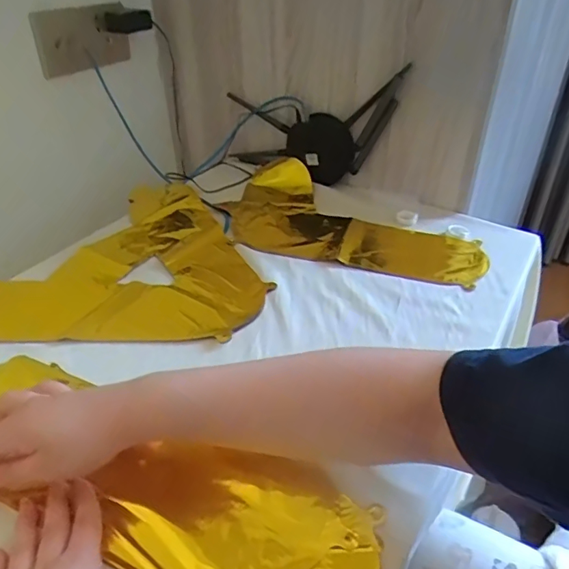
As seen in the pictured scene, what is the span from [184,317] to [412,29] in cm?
49.7

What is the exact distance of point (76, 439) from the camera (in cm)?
36.0

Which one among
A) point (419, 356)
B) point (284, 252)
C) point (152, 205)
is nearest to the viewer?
point (419, 356)

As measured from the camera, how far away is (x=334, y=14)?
696mm

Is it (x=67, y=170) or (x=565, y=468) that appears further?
(x=67, y=170)

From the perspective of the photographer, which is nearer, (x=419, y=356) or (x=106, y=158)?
(x=419, y=356)

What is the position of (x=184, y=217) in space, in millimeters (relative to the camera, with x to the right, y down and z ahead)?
(-152, -101, 744)

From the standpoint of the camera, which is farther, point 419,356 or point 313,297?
point 313,297

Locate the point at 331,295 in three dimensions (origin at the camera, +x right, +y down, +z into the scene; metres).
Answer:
(0.057, 0.014, 0.599)

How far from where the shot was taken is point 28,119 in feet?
2.520

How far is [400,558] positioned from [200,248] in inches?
17.63

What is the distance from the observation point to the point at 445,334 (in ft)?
1.765

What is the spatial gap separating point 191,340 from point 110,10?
23.51 inches

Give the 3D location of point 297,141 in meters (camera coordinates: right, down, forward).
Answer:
(0.023, -0.244, 0.840)

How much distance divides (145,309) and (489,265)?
0.440 meters

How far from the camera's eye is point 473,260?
0.658 m

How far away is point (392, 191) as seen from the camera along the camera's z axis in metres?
0.804

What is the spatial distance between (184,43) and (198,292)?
52.5 cm

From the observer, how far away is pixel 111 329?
1.960 feet

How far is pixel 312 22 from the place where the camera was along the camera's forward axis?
71.9cm

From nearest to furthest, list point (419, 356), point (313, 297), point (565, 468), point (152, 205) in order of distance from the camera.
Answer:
1. point (565, 468)
2. point (419, 356)
3. point (313, 297)
4. point (152, 205)

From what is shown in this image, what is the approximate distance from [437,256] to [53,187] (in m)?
0.626

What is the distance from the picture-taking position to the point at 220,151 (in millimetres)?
955
